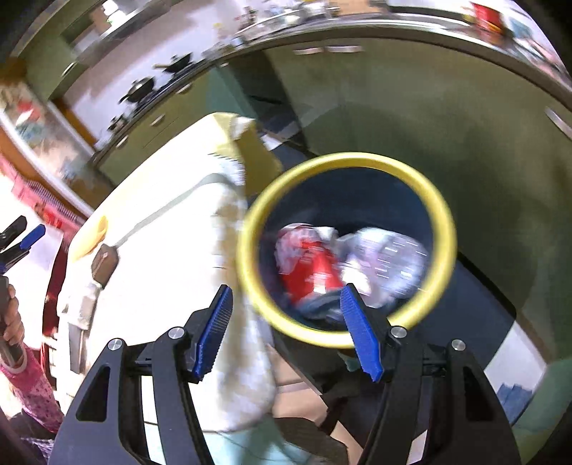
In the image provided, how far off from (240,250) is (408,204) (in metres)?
0.210

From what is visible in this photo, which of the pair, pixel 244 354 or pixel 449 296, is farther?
pixel 449 296

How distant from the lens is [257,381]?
0.164 meters

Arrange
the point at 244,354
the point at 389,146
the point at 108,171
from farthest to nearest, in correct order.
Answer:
the point at 108,171
the point at 389,146
the point at 244,354

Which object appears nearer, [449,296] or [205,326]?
[205,326]

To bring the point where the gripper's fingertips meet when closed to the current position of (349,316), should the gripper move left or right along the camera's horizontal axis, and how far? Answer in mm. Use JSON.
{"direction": "right", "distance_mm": 30}

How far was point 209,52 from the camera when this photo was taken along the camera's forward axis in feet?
4.950

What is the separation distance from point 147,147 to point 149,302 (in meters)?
1.728

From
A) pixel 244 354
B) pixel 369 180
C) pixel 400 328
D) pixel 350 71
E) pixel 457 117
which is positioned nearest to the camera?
pixel 400 328

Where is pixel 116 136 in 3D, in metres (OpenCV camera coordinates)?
(-1.306, -0.762, 1.214)

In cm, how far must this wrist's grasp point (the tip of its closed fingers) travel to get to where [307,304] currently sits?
10.1

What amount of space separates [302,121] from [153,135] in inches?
47.10

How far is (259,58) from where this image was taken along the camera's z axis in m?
0.831

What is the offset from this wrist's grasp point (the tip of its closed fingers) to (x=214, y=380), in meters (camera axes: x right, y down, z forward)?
(-0.055, 0.075, 0.008)

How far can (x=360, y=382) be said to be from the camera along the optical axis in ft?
2.028

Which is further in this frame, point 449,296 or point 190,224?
point 449,296

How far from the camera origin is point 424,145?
504mm

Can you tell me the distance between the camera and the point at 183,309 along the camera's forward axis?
0.593 ft

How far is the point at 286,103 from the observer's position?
102.7 centimetres

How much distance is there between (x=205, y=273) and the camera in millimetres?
196

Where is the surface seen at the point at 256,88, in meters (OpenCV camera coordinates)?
(-0.173, -0.897, 1.133)

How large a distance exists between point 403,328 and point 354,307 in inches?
1.08

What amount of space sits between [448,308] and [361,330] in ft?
2.783

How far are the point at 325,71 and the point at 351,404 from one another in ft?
3.834

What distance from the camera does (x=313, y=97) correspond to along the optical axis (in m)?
0.799

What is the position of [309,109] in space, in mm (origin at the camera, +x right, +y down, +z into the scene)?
(114, -578, 906)

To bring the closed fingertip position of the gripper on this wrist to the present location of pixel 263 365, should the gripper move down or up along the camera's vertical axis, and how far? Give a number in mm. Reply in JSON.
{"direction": "down", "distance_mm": 87}
